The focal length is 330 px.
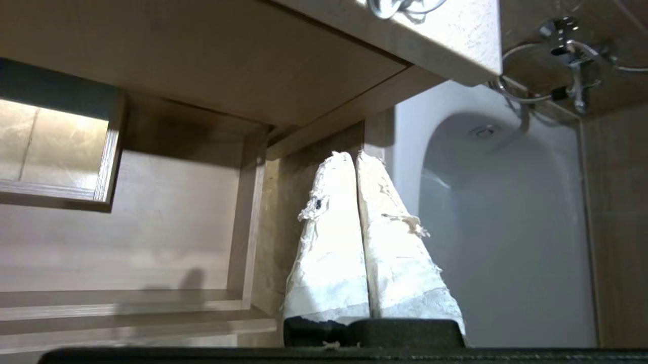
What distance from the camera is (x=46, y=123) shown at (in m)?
0.54

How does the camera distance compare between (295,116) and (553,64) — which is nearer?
(295,116)

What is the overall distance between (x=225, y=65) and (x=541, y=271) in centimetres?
100.8

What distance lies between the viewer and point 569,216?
3.052ft

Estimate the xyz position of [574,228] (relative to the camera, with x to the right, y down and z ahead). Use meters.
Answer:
(0.721, 0.132, 0.938)

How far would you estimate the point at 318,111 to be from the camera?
51.3 centimetres

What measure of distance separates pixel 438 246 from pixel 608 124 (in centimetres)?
65.0

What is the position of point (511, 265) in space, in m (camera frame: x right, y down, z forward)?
(0.566, 0.253, 0.991)

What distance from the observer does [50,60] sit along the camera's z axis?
0.39 meters

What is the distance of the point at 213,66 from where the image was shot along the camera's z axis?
1.233 ft

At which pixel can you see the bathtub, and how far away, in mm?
(507,228), 1010 mm

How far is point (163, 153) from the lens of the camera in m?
0.67

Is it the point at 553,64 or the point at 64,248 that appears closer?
the point at 64,248

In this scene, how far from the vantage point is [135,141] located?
2.104 feet

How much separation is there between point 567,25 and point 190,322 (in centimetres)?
88.3

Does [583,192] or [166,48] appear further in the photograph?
[583,192]

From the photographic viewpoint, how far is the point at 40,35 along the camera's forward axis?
1.077ft

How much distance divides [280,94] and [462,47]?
0.24 metres
